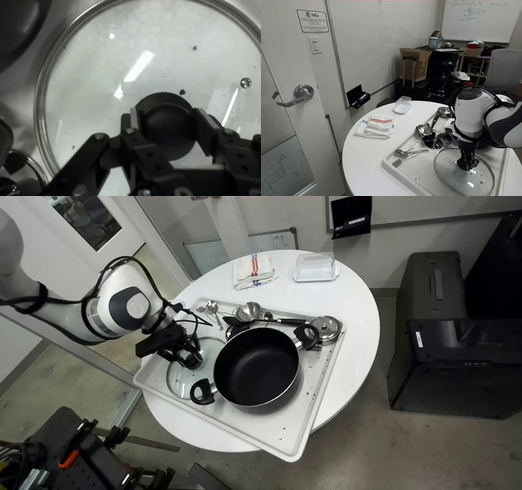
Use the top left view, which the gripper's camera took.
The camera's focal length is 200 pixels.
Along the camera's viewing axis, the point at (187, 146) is 157 millimetres out.
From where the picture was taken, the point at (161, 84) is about 209 millimetres away.
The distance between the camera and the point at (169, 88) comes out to 209 millimetres.
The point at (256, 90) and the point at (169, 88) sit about 87 millimetres from each other.
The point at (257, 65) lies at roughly 201 millimetres from the camera.
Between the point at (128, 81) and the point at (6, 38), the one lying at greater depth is the point at (128, 81).
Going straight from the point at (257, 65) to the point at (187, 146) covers 117 millimetres.
